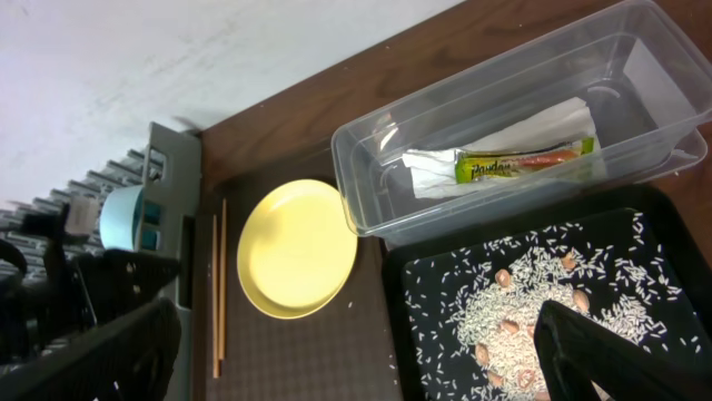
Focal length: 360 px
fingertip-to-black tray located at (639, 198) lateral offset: right 11 inches
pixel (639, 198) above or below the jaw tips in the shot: above
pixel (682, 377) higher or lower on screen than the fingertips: lower
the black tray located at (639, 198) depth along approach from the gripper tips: 9 inches
